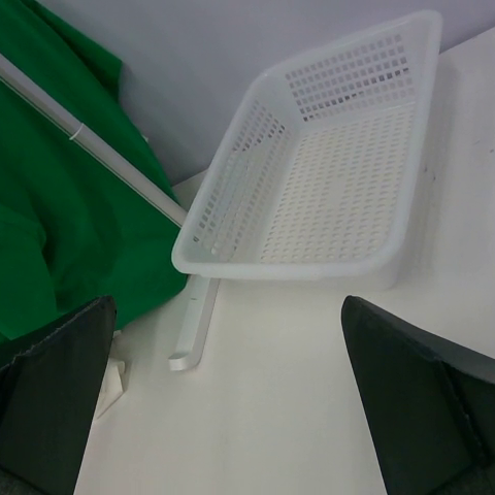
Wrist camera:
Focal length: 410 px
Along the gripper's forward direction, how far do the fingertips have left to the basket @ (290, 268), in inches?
The basket @ (290, 268) is 5.3 in ahead.
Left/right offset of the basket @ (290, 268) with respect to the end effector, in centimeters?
5.3 cm right to line up with the basket @ (290, 268).
